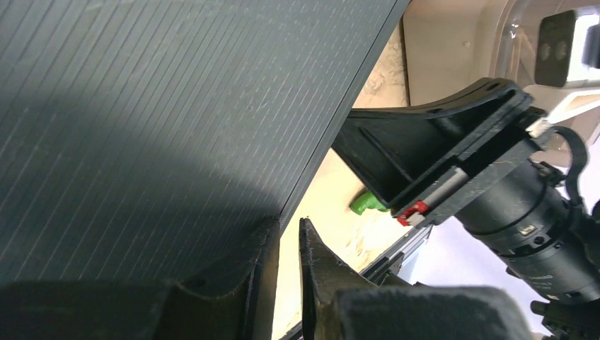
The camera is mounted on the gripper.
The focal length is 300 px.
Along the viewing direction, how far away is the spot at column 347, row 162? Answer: 206 millimetres
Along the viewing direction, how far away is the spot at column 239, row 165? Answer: 120 millimetres
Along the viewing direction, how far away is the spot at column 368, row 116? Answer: 195 millimetres
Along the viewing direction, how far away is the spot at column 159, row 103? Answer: 88 millimetres
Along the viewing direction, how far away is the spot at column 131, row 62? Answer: 79 millimetres
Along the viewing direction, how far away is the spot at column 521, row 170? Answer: 176 millimetres
